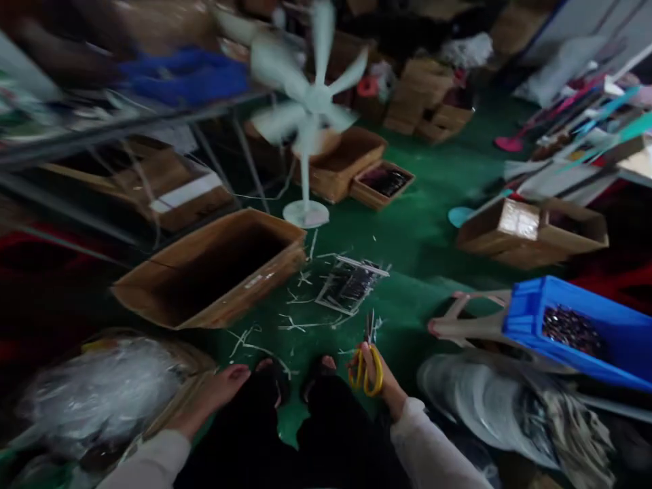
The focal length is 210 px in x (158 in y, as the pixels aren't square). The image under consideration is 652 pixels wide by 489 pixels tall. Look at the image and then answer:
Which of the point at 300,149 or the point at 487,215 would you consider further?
the point at 487,215

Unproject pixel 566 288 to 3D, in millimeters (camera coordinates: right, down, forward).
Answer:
(899, 215, 731)

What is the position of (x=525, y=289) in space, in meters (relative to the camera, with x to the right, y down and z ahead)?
(0.799, 0.239, 0.795)

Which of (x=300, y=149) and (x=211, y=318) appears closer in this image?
(x=211, y=318)

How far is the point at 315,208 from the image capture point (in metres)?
1.460

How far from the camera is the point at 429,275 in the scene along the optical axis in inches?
55.88

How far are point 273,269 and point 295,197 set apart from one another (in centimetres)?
103.0

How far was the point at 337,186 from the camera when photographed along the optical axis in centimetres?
133.5

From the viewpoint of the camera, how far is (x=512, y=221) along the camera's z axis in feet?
3.685

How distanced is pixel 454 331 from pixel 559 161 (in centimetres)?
128.6

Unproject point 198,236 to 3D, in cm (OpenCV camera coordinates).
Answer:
(-52.2, -4.5, 91.6)

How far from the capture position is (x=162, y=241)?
1.208 meters

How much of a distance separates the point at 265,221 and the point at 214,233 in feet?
0.739

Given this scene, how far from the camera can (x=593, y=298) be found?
741mm

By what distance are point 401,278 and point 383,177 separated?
2.935 ft

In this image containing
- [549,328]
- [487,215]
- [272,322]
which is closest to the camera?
[549,328]

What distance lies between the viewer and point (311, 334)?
1125mm

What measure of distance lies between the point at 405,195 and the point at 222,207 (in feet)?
4.524

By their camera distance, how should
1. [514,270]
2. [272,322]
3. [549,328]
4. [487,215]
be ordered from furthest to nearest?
[514,270] > [487,215] > [272,322] > [549,328]

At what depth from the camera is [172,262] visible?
34.10 inches

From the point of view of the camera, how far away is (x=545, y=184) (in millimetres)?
1242

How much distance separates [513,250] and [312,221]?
1358mm
